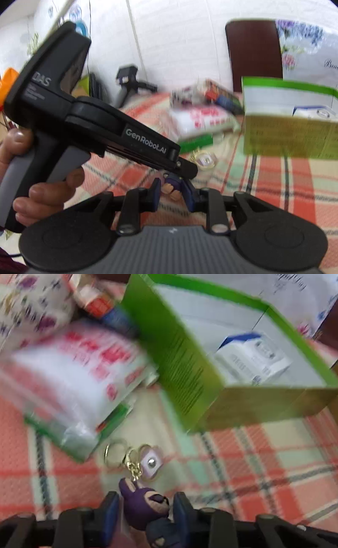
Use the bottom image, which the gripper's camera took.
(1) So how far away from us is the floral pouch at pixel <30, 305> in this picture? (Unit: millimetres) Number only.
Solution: 167
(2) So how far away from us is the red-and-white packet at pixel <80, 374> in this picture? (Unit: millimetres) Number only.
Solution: 175
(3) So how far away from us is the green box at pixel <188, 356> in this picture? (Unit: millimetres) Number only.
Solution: 226
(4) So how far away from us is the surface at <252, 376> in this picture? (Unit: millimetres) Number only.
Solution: 325
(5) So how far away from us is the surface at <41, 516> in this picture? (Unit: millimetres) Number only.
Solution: 144
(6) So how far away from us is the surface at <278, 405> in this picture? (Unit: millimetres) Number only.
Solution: 282
